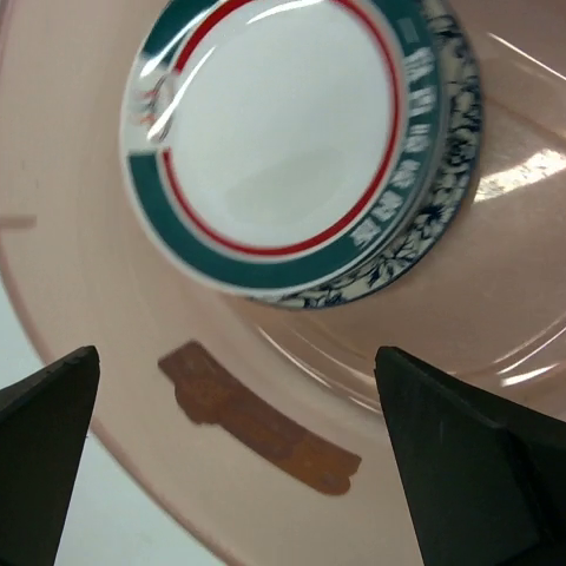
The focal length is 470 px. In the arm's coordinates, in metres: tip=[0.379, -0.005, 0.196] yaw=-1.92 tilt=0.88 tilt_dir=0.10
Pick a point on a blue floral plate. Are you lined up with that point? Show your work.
Blue floral plate: at (412, 254)
Going straight down, the gripper lands at: (355, 304)
Gap right in the picture ≈ 0.034 m
Gap up in the picture ≈ 0.033 m
Picture right, in the arm's axes = (cos(yaw), sin(yaw)) = (cos(-1.92), sin(-1.92)) = (-0.342, -0.940)
Picture up, in the arm's axes = (-sin(yaw), cos(yaw)) = (0.940, -0.342)
Move = gap right × picture right + gap up × picture up = 0.034 × (-0.342, -0.940) + 0.033 × (0.940, -0.342) = (0.019, -0.043) m
Goal = tip + move = (0.379, -0.005) + (0.019, -0.043) = (0.398, -0.048) m
Distance to move = √(0.019² + (-0.043)²) = 0.047 m
Lined up (within 0.02 m)? 0.047 ≥ 0.02, so no
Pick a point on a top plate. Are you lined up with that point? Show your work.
Top plate: at (269, 131)
Going straight down, the gripper lands at: (355, 304)
Gap right in the picture ≈ -0.060 m
Gap up in the picture ≈ 0.116 m
Picture right, in the arm's axes = (cos(yaw), sin(yaw)) = (cos(-1.92), sin(-1.92)) = (-0.342, -0.940)
Picture up, in the arm's axes = (-sin(yaw), cos(yaw)) = (0.940, -0.342)
Move = gap right × picture right + gap up × picture up = -0.060 × (-0.342, -0.940) + 0.116 × (0.940, -0.342) = (0.130, 0.017) m
Goal = tip + move = (0.379, -0.005) + (0.130, 0.017) = (0.509, 0.012) m
Distance to move = √(0.130² + 0.017²) = 0.131 m
Lined up (within 0.02 m)? 0.131 ≥ 0.02, so no
